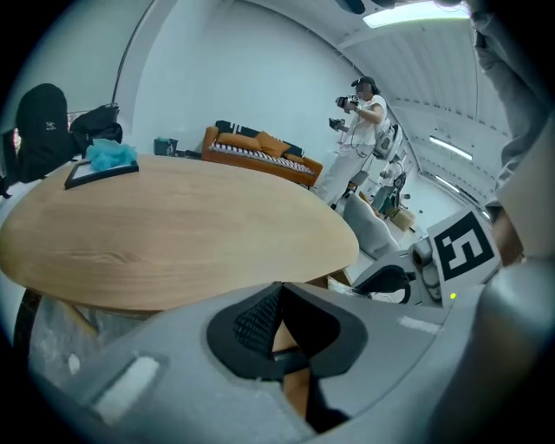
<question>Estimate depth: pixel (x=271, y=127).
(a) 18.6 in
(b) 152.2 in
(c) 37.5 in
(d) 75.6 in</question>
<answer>(d) 75.6 in</answer>
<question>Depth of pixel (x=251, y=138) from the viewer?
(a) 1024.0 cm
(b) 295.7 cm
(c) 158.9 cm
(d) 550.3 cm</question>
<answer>(c) 158.9 cm</answer>
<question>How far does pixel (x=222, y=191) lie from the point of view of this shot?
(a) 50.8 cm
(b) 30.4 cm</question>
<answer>(b) 30.4 cm</answer>
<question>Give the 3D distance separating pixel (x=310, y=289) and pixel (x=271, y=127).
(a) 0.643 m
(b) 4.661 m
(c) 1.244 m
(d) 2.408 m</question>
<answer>(d) 2.408 m</answer>
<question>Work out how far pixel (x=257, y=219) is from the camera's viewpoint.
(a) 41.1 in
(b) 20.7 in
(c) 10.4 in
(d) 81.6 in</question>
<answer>(c) 10.4 in</answer>
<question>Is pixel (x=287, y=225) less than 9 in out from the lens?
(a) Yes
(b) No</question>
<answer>(b) No</answer>
